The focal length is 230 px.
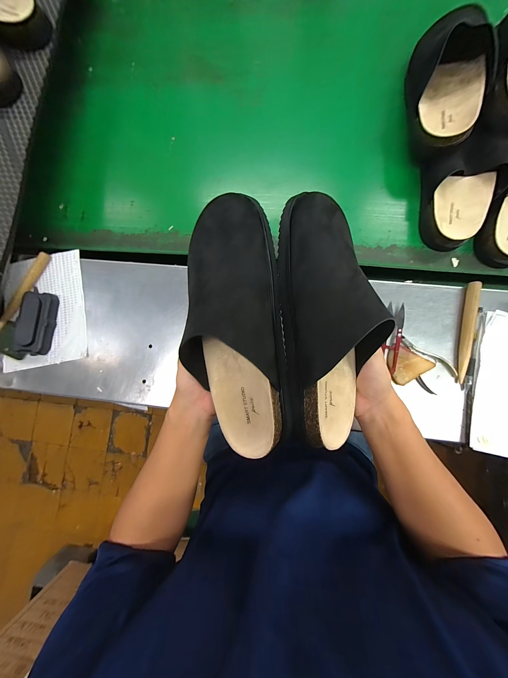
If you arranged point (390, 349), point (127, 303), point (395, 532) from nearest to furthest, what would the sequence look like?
point (395, 532)
point (390, 349)
point (127, 303)

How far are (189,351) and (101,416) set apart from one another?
1253mm

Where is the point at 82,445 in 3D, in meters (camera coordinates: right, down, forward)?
(-0.867, 0.540, 1.168)

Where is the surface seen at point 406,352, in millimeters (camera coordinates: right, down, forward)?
(242, 21, 366)

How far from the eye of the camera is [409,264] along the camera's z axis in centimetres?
40.8

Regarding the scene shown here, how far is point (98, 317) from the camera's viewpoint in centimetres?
41.4

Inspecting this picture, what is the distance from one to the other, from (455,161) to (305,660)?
0.61m

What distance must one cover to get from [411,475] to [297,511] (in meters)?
0.14

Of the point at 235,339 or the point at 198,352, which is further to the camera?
the point at 198,352

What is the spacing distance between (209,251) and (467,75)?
543mm

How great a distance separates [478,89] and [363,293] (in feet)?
1.51

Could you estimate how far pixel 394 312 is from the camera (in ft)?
1.25

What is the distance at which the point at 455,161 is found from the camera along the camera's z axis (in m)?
0.38

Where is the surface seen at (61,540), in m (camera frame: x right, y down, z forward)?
(-0.966, 1.010, 1.160)

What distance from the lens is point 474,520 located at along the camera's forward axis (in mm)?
245

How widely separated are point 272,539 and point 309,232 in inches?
11.60

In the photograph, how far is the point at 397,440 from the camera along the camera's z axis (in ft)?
0.87

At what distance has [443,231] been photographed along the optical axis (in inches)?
14.88

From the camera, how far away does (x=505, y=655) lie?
14.7cm

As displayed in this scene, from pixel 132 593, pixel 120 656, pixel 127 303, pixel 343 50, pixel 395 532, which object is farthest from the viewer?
pixel 343 50

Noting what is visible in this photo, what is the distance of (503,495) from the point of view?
87.0 cm

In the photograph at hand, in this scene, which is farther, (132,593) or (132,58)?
(132,58)

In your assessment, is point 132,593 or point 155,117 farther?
point 155,117
